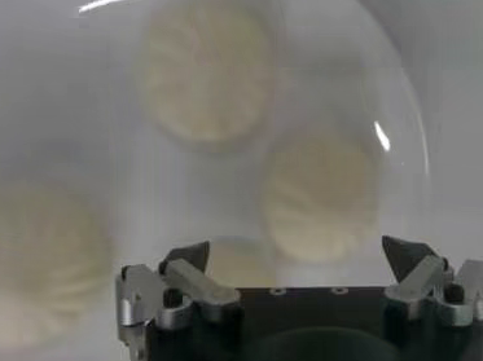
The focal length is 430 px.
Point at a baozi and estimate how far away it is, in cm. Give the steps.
Pixel: (319, 194)
Edge pixels: (319, 131), (319, 260)
Size in the image = 260 - 131 = 129 px
True size ~ 8.6 cm
Distance = focal length * true size / size in the image = 430 * 8.6 / 129 = 28.7 cm
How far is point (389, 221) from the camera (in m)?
0.300
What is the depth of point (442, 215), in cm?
31.9
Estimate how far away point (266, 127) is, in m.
0.269
